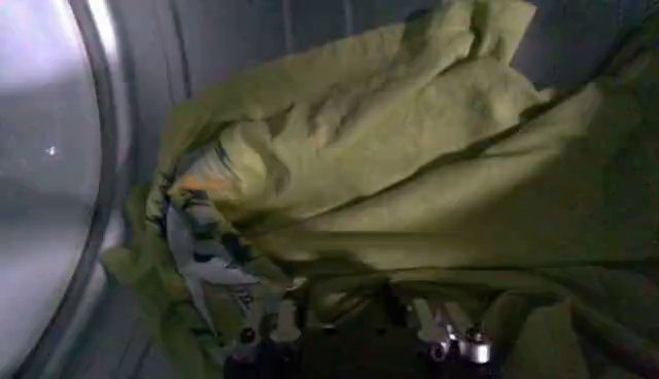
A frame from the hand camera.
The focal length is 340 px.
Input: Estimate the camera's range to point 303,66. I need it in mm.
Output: Looks like 203 millimetres.
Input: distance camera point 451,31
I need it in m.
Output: Approximately 0.20 metres.
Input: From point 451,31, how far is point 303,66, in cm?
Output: 9 centimetres or so.
